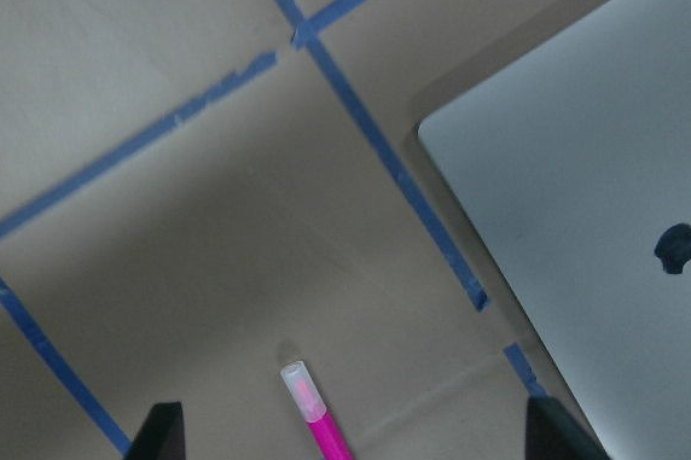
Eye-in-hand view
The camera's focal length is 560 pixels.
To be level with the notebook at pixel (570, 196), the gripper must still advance 16.7 cm.
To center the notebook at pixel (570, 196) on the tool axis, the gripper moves 13.9 cm right and 4.8 cm up.
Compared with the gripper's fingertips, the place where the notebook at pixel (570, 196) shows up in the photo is higher.
